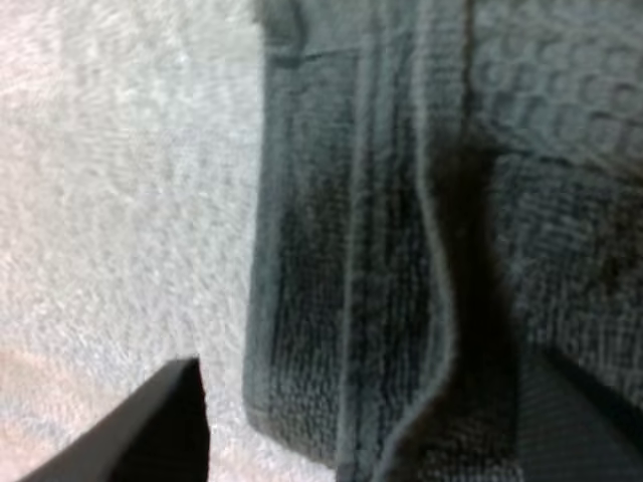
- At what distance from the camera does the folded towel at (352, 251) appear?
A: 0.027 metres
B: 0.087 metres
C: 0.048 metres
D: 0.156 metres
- D
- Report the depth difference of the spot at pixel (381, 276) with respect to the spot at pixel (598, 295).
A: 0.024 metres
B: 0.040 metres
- A
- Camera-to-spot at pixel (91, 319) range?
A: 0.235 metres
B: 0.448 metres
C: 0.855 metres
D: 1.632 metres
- A
